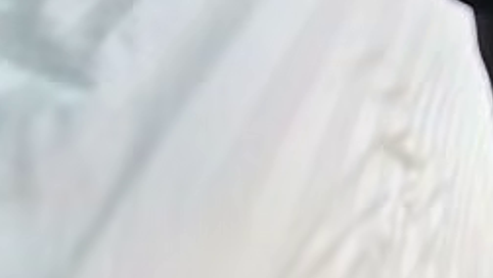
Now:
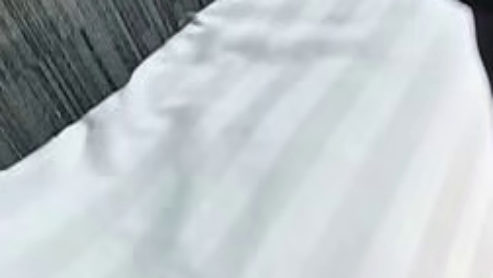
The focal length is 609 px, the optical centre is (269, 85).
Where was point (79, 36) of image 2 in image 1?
out of view
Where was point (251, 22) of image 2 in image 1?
out of view
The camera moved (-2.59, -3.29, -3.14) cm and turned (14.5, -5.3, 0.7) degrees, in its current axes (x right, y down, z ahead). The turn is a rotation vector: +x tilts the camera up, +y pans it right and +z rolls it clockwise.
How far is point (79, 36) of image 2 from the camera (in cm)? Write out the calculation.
In image 1: out of view, so can't triangulate
Depth by eye ≈ 78.9 cm
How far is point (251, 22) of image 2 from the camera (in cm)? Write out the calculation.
In image 1: out of view, so can't triangulate
Depth by eye ≈ 49.1 cm
